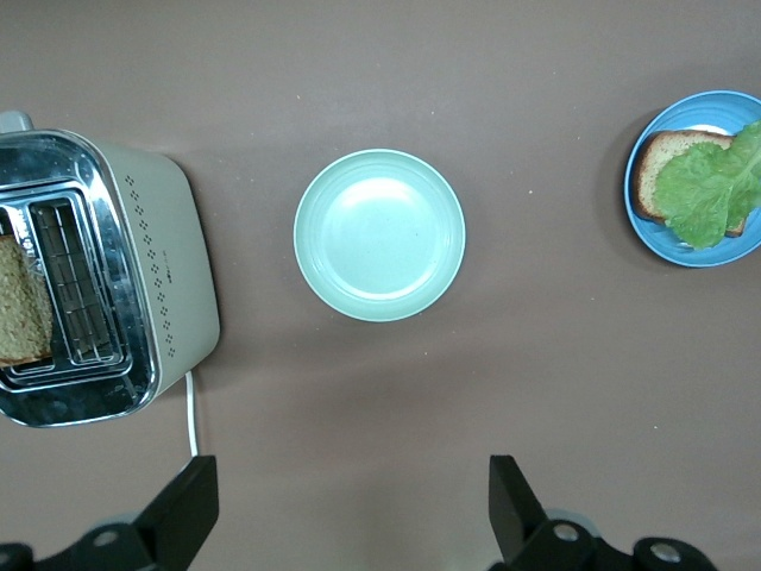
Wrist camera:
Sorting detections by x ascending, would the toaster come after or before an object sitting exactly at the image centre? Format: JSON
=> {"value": "before"}
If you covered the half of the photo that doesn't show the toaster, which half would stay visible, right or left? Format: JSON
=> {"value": "left"}
